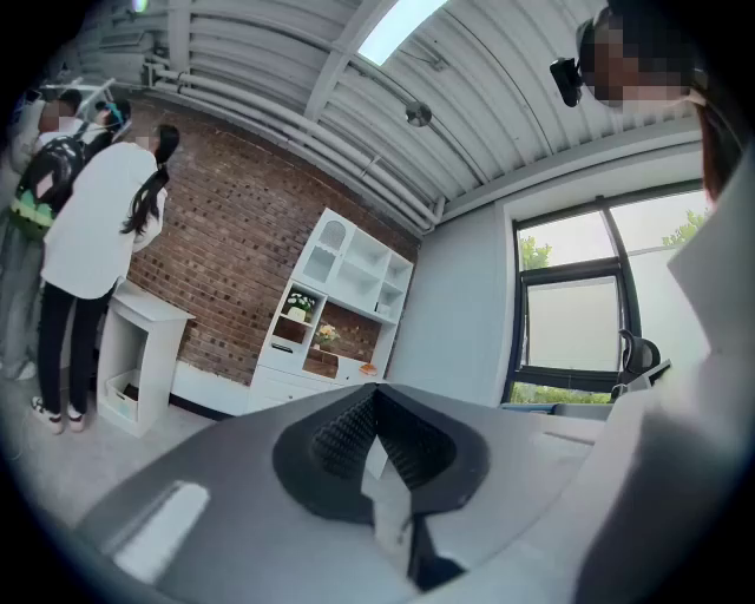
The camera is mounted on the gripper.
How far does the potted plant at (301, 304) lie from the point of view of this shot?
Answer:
It's 122.4 cm away.
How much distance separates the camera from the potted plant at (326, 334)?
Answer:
129.2 cm or so.
